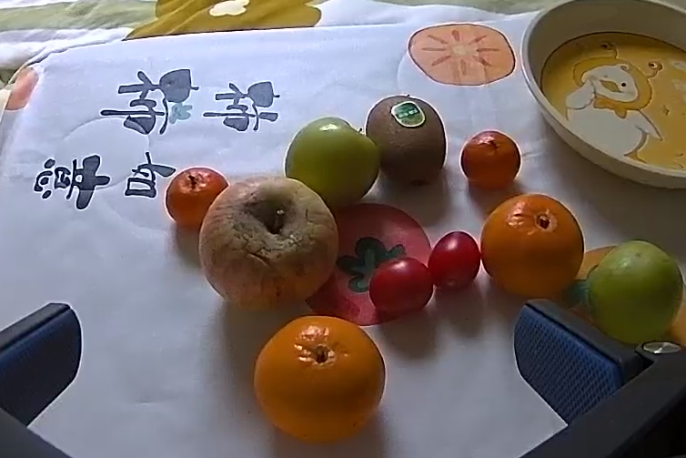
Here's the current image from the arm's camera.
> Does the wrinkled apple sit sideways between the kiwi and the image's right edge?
No
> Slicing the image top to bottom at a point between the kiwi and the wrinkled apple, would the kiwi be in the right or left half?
Right
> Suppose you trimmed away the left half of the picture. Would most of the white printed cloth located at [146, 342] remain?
No
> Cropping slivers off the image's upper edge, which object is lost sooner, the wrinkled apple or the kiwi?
The kiwi
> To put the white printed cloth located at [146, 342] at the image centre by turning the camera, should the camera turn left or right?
Left
